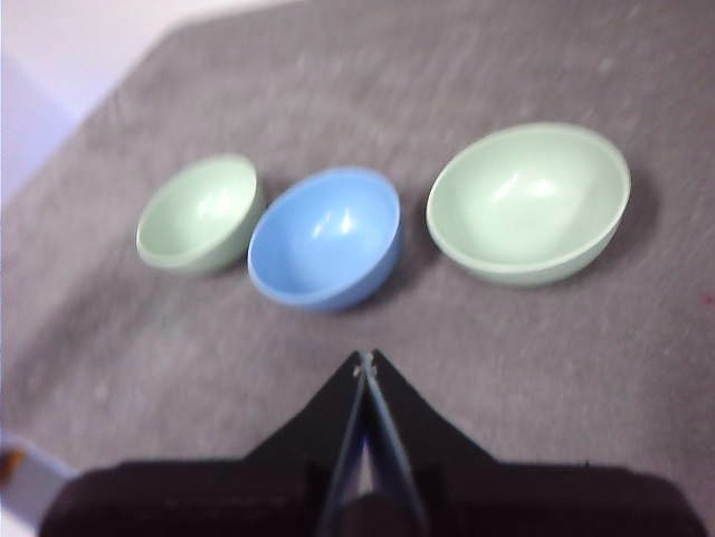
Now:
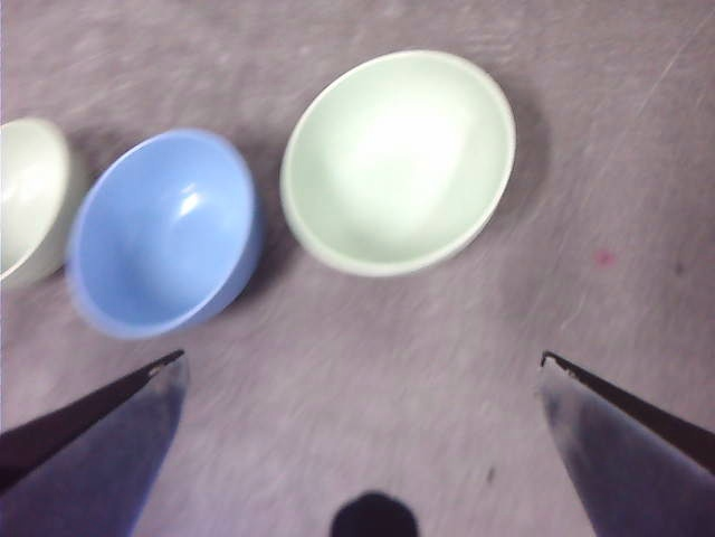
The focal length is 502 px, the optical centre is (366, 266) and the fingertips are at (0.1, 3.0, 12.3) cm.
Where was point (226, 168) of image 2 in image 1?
[380, 197]
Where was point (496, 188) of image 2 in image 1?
[611, 220]
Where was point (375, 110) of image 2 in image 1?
[507, 167]
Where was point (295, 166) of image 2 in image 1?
[439, 197]
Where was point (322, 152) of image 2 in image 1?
[459, 193]
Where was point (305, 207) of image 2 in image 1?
[443, 226]
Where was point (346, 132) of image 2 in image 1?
[481, 182]
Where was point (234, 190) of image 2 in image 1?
[382, 212]
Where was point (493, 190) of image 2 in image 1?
[608, 221]
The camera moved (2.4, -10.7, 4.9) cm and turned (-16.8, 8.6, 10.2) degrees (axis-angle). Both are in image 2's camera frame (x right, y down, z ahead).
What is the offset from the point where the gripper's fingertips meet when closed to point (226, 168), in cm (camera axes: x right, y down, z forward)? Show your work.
Match in image 1: (380, 197)
Lens distortion: small
Without the rotation = (380, 197) rotated by (16.8, -8.6, -10.2) degrees = (274, 41)
Parallax in y = 41 - 168 = -127 px
Pixels from centre = 41 - 266 = -225 px
Depth = (focal length * move down - pixels from centre * move ahead) / parallax = (502 * (-10.7) - (-225) * 4.9) / (-127) = (-5371.4 - (-1102.5)) / (-127) = -4268.9 / (-127) = 33.6 cm
Right of the camera = (x - centre x) * depth / focal length = (226 - 366) * 33.6 / 502 = -9.4 cm
Down from the camera = (y - centre y) * depth / focal length = (168 - 266) * 33.6 / 502 = -6.6 cm
Offset = (right, down, depth) - fingertips = (-9.4, -6.6, 33.6) - (0.1, 3.0, 12.3) = (-9.5, -9.6, 21.3) cm
Between the fingers? no
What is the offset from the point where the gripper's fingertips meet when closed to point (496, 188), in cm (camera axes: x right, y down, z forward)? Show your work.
Match in image 1: (611, 220)
Lens distortion: small
Without the rotation = (611, 220) rotated by (16.8, -8.6, -10.2) degrees = (514, 32)
Parallax in y = 32 - 188 = -156 px
Pixels from centre = 32 - 266 = -234 px
Depth = (focal length * move down - pixels from centre * move ahead) / parallax = (502 * (-10.7) - (-234) * 4.9) / (-156) = (-5371.4 - (-1146.6)) / (-156) = -4224.8 / (-156) = 27.1 cm
Right of the camera = (x - centre x) * depth / focal length = (496 - 366) * 27.1 / 502 = 7.0 cm
Down from the camera = (y - centre y) * depth / focal length = (188 - 266) * 27.1 / 502 = -4.2 cm
Offset = (right, down, depth) - fingertips = (7.0, -4.2, 27.1) - (0.1, 3.0, 12.3) = (6.9, -7.2, 14.8) cm
Between the fingers? no
